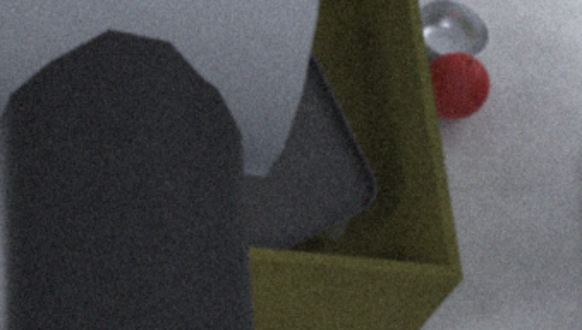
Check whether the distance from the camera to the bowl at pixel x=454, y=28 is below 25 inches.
no
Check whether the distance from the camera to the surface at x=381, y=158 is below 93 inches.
yes
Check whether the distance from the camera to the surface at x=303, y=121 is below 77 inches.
yes
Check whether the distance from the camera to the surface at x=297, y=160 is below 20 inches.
no
